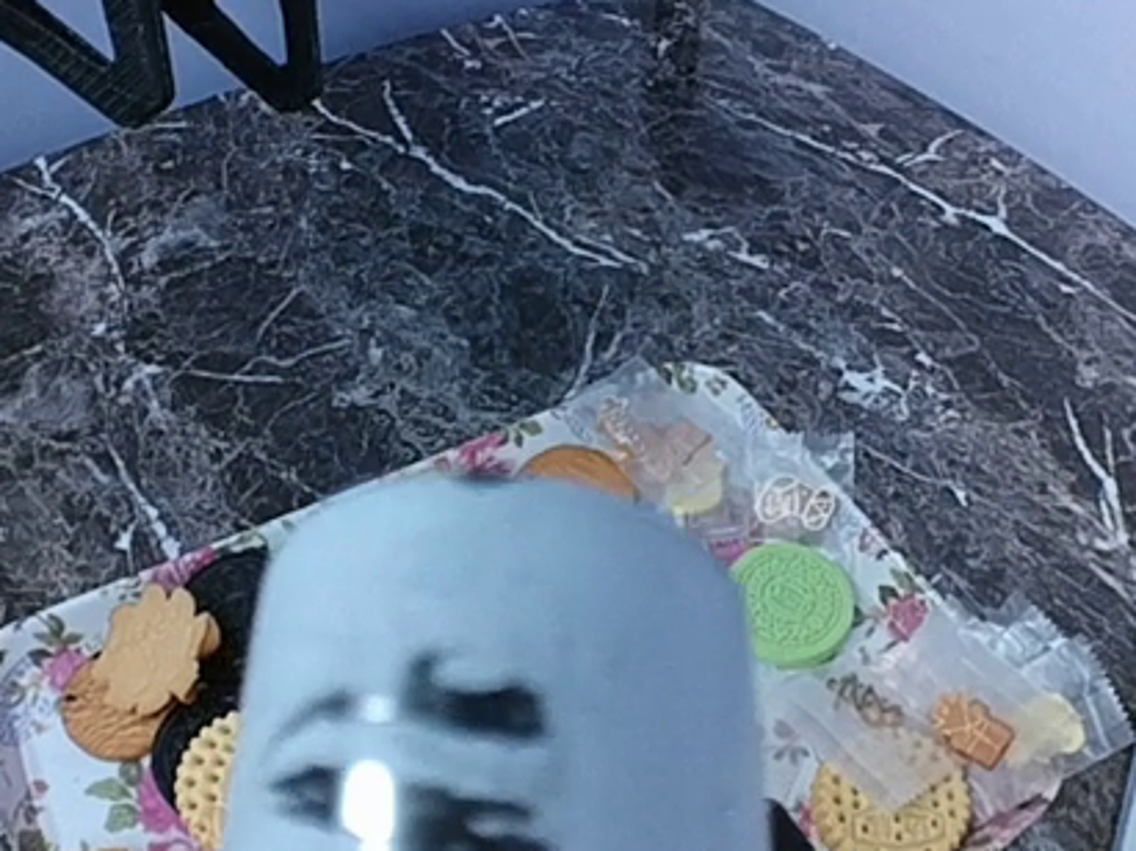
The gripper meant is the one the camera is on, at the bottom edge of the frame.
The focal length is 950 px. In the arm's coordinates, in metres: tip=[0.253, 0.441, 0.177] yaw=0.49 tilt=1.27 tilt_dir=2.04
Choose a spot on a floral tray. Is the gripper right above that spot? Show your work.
Floral tray: pixel (59, 802)
Going straight down, the gripper lands at: (554, 844)
Gap right in the picture ≈ -0.144 m
Gap up in the picture ≈ 0.052 m
Picture right, in the arm's axes = (cos(yaw), sin(yaw)) = (cos(0.49), sin(0.49)) = (0.882, 0.471)
Picture up, in the arm's axes = (-sin(yaw), cos(yaw)) = (-0.471, 0.882)
Move = gap right × picture right + gap up × picture up = -0.144 × (0.882, 0.471) + 0.052 × (-0.471, 0.882) = (-0.151, -0.022) m
Target = tip + move = (0.253, 0.441) + (-0.151, -0.022) = (0.102, 0.419) m
Length of the move = √((-0.151)² + (-0.022)²) = 0.153 m
Lined up (within 0.02 m)? 0.153 ≥ 0.02, so no
